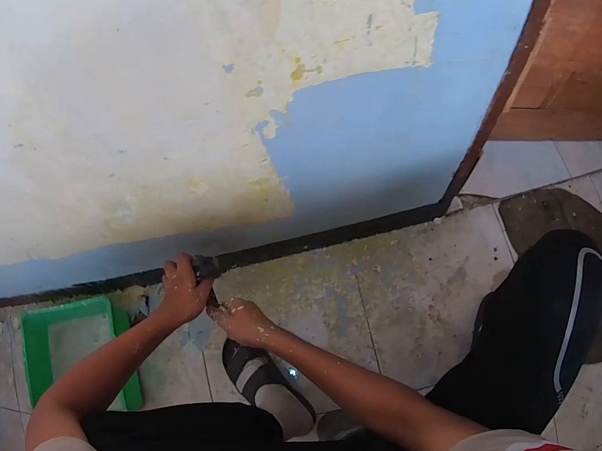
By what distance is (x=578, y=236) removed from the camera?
30.7cm

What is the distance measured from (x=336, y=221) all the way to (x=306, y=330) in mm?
272

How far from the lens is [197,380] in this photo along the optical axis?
0.76 meters

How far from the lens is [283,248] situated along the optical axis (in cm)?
79.9

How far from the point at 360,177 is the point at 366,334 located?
0.40 m

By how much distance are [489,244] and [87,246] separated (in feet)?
3.00

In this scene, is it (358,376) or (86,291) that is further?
(86,291)

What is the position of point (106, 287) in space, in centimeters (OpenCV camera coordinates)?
(-55.1, 18.2, 85.8)

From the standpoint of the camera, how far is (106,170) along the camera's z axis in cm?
38.4

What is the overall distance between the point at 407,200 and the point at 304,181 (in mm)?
270

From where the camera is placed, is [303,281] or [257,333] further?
[303,281]

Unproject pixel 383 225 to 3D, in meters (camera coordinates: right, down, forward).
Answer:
(0.199, 0.001, 0.820)

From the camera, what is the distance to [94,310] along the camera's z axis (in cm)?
75.5

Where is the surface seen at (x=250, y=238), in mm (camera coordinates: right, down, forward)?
(-102, 26, 701)

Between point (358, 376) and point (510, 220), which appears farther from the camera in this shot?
point (510, 220)

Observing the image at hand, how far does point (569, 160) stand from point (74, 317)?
60.12 inches

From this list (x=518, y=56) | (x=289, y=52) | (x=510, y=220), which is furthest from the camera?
(x=510, y=220)

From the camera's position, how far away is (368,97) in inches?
14.39

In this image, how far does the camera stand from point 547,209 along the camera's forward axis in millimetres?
790

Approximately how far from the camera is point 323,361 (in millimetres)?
474

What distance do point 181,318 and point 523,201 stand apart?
878mm

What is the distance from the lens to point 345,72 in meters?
0.32

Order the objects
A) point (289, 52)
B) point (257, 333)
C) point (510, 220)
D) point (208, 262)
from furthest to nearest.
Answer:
point (510, 220), point (208, 262), point (257, 333), point (289, 52)
